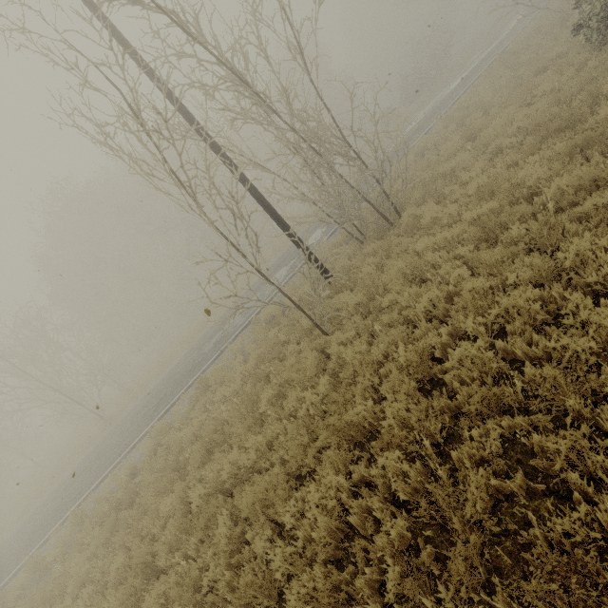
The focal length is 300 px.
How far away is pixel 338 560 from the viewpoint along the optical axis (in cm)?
404

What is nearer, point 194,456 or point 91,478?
point 194,456

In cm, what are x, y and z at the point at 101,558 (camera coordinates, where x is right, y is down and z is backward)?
(-528, 662, -792)

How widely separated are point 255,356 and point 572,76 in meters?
13.6

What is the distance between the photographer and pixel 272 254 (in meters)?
26.2

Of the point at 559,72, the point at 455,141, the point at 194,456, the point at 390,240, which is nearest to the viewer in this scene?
the point at 194,456

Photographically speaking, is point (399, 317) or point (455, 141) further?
point (455, 141)

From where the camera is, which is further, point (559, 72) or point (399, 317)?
point (559, 72)

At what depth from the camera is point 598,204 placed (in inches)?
195

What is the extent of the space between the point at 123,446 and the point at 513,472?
1566cm

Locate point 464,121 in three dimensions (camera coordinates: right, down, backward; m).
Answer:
(7.53, -8.61, -14.30)

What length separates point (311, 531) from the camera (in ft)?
14.1

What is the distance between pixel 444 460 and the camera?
4047mm

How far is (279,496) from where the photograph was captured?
503cm

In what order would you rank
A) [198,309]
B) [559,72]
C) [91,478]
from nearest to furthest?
[559,72]
[91,478]
[198,309]

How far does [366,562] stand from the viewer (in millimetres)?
3666

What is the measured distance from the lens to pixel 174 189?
106ft

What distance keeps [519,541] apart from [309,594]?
260cm

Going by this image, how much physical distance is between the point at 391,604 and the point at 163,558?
5.02m

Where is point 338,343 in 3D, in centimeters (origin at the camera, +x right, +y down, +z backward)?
(84, 96, -737)

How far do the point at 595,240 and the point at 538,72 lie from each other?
39.8 ft

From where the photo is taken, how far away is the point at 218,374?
1109 cm
